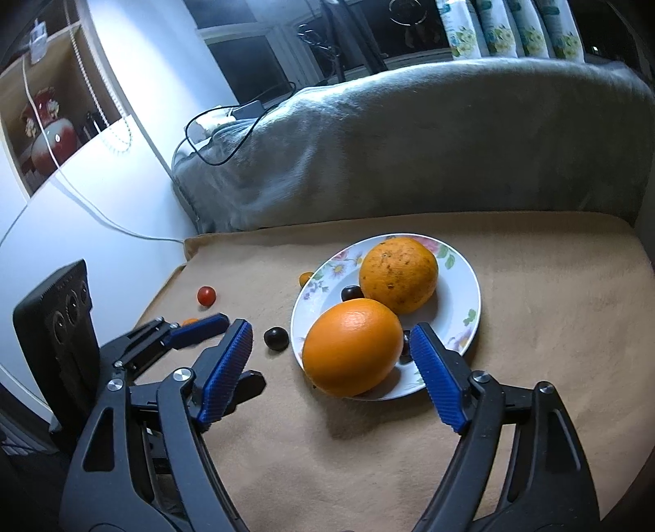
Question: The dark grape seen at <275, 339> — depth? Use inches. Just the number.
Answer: 9.9

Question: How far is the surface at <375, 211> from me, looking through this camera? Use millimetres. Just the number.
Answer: 316

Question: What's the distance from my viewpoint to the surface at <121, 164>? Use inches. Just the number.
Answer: 14.6

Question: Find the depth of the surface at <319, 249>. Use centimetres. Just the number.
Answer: 35.5

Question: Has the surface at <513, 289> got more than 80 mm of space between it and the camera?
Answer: Yes.

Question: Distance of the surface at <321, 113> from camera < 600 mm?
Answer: Yes.

